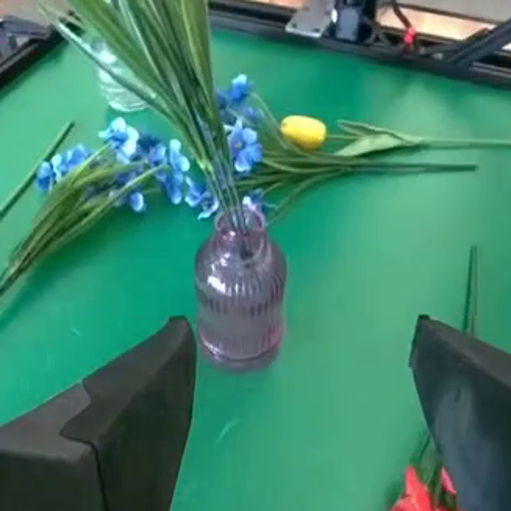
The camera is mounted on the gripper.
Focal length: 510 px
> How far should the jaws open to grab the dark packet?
I don't see the dark packet anywhere in the frame.
